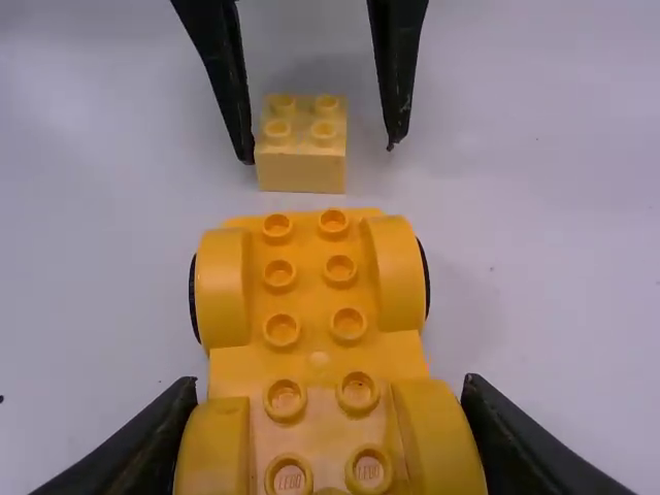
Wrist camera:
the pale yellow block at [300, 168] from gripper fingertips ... 84 mm
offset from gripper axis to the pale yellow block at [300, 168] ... 12 mm to the left, 36 mm up
